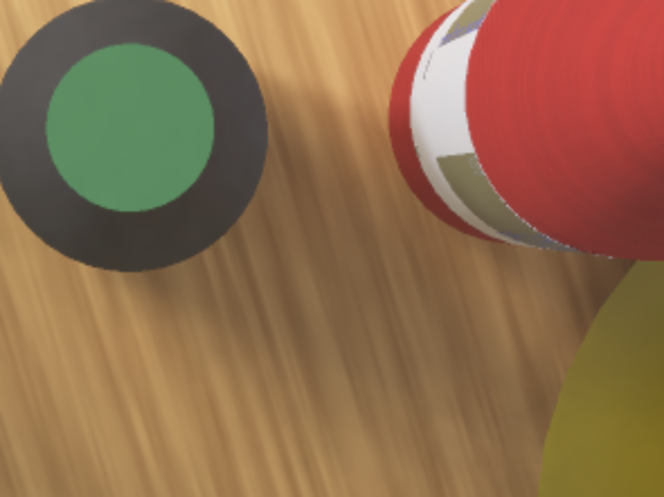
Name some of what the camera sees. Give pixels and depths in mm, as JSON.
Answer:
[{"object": "bottle", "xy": [660, 88], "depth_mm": 316}]

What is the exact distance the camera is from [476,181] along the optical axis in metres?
0.41

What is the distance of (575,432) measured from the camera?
503mm

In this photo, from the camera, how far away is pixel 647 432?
1.671 feet

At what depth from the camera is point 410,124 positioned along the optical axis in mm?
473

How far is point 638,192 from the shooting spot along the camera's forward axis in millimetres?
351

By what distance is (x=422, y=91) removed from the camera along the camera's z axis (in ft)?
1.50

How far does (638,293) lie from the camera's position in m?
0.50
